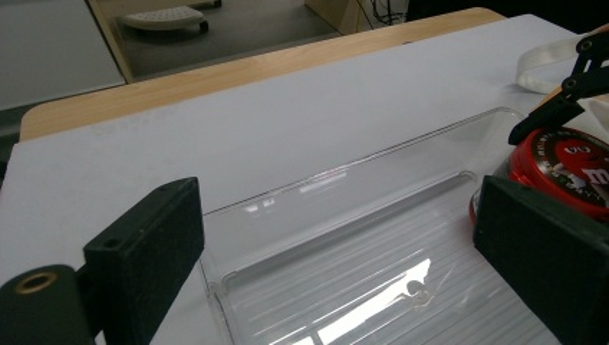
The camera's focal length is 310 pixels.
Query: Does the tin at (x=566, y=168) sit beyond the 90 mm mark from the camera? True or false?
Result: true
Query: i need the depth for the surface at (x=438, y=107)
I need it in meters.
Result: approximately 0.371 m
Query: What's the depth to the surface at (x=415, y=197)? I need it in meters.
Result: approximately 0.280 m
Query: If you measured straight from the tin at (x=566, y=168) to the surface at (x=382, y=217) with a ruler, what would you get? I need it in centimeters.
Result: approximately 12.8 cm
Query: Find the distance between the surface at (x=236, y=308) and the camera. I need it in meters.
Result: approximately 0.215 m
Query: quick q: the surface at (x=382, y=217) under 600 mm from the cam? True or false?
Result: true
